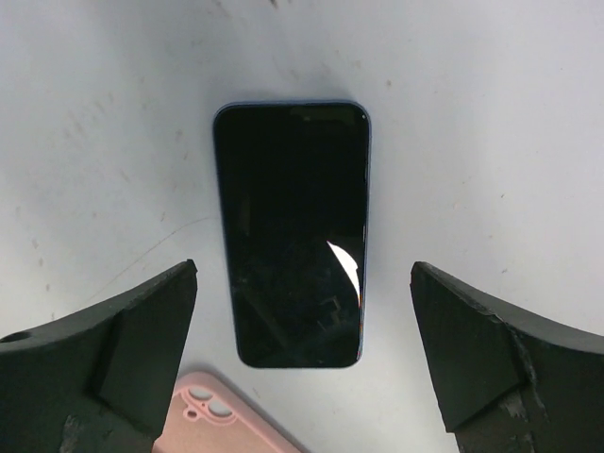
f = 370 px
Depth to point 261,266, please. 19.1cm.
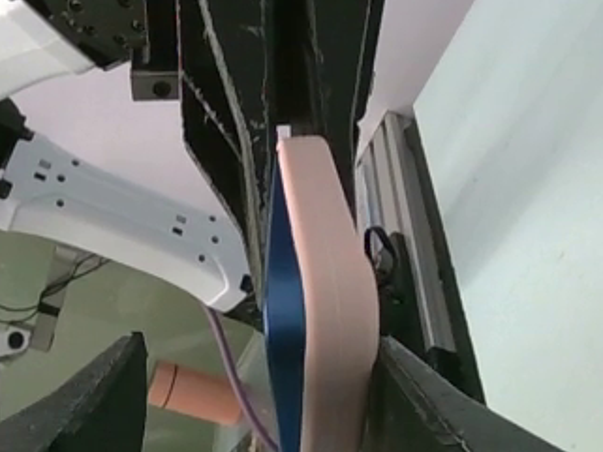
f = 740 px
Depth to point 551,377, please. 42.5cm.
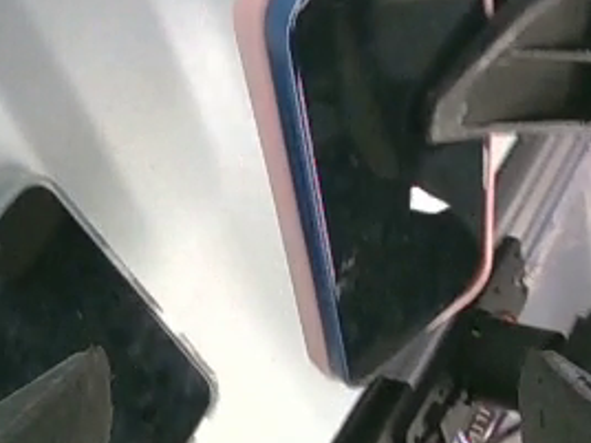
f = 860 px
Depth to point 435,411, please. 57.7cm.
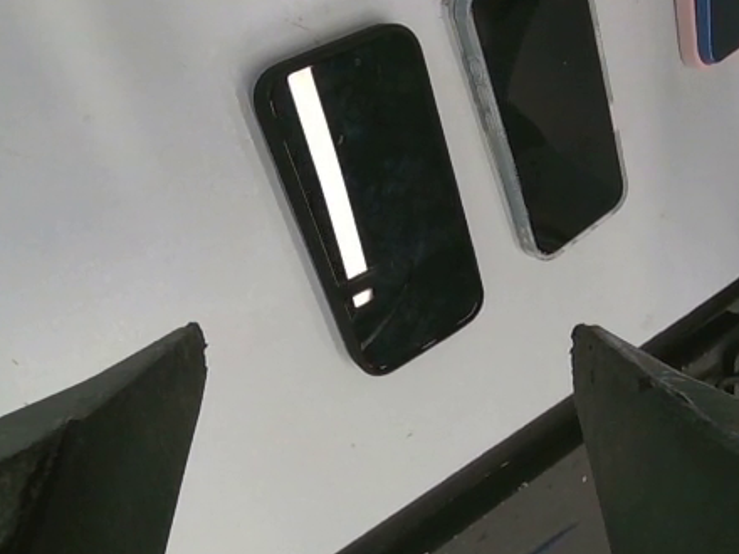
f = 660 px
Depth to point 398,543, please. 37.9cm.
